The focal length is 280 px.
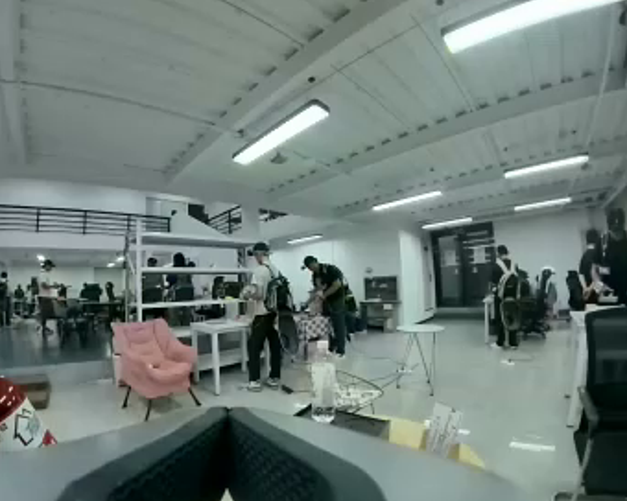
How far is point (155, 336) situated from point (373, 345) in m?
3.78

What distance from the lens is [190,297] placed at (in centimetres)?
329.5

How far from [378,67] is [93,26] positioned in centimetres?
223.0

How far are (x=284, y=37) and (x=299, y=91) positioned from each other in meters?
0.65

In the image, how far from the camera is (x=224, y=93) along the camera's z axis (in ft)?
7.60

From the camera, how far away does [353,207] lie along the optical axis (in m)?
5.94

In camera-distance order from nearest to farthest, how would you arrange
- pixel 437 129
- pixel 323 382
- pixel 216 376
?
pixel 323 382 < pixel 216 376 < pixel 437 129

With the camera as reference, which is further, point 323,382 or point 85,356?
point 85,356

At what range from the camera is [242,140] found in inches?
127.46

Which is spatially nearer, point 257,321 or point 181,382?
point 181,382

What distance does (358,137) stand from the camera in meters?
3.50

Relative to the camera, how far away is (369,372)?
3.58 meters

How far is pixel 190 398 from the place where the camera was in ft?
8.09

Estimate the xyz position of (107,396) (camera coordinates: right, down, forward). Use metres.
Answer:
(-2.169, 1.640, 2.239)

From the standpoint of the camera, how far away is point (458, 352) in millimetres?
4166

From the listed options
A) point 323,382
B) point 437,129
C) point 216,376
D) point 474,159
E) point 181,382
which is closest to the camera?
point 323,382

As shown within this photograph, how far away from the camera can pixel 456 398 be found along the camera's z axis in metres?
2.60

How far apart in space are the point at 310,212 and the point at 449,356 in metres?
3.48

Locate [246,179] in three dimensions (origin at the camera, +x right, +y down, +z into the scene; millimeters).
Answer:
(-1070, -1195, 4488)

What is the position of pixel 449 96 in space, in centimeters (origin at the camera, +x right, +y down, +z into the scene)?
(144.7, -154.5, 272.6)

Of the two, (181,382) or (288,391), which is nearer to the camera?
(181,382)

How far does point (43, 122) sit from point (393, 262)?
620.8cm

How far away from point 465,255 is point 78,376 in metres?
7.62
